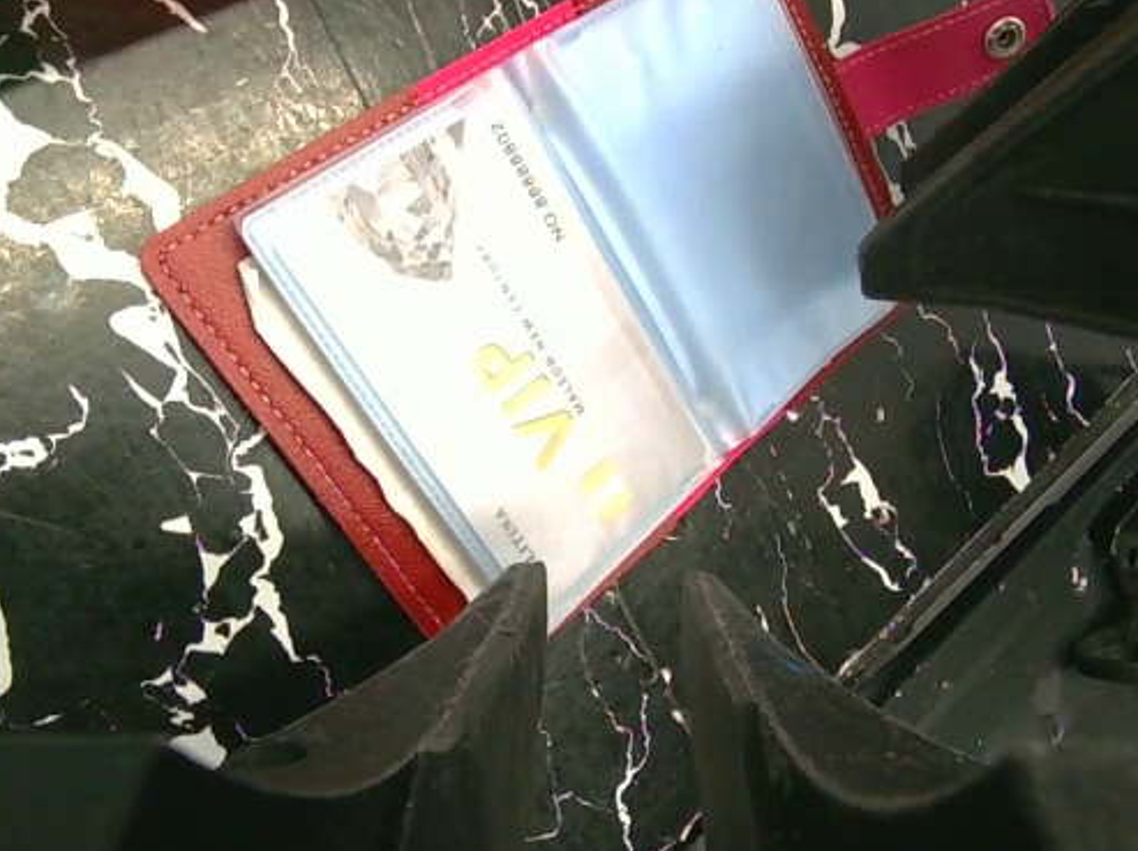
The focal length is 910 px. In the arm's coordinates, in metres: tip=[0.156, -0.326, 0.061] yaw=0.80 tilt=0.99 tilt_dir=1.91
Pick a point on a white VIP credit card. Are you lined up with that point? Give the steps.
White VIP credit card: at (437, 261)
Going straight down, the gripper lands at: (490, 564)
Error right in the image: about -0.018 m
Error up in the image: about 0.058 m
Image right, in the arm's axes = (cos(yaw), sin(yaw)) = (cos(0.80), sin(0.80)) = (0.697, 0.717)
Image up, in the arm's axes = (-sin(yaw), cos(yaw)) = (-0.717, 0.697)
Move = error right * image right + error up * image up = -0.018 * (0.697, 0.717) + 0.058 * (-0.717, 0.697) = (-0.054, 0.028) m
Target = tip + move = (0.156, -0.326) + (-0.054, 0.028) = (0.102, -0.298) m
Distance to move = sqrt((-0.054)^2 + 0.028^2) = 0.061 m
Lined up (within 0.02 m)? 0.061 >= 0.02, so no
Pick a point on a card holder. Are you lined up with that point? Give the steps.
Card holder: at (647, 169)
Going straight down, the gripper lands at: (490, 564)
Error right in the image: about 0.029 m
Error up in the image: about 0.082 m
Image right, in the arm's axes = (cos(yaw), sin(yaw)) = (cos(0.80), sin(0.80)) = (0.697, 0.717)
Image up, in the arm's axes = (-sin(yaw), cos(yaw)) = (-0.717, 0.697)
Move = error right * image right + error up * image up = 0.029 * (0.697, 0.717) + 0.082 * (-0.717, 0.697) = (-0.039, 0.078) m
Target = tip + move = (0.156, -0.326) + (-0.039, 0.078) = (0.117, -0.248) m
Distance to move = sqrt((-0.039)^2 + 0.078^2) = 0.087 m
Lined up (within 0.02 m)? 0.087 >= 0.02, so no
